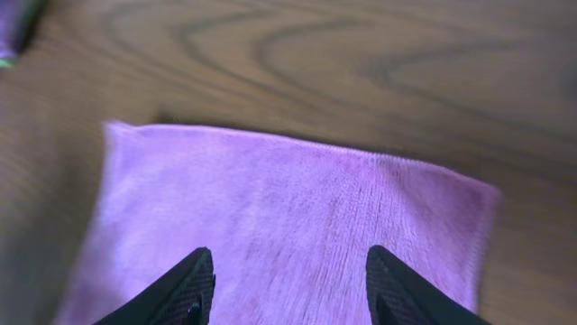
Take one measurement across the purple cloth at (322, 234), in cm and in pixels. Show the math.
Actual size ≈ 31.9 cm
Edges: (92, 223), (485, 243)
Apparent size = sqrt((485 - 92)^2 + (243 - 223)^2) = 394 px
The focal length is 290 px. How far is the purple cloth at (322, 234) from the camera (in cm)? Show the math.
Depth = focal length * actual size / apparent size = 290 * 31.9 / 394 = 23.5 cm
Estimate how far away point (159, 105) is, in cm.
28.4
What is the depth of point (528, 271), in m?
0.176
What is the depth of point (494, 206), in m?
0.188
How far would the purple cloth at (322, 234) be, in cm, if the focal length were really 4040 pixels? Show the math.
Depth = focal length * actual size / apparent size = 4040 * 31.9 / 394 = 327.1 cm
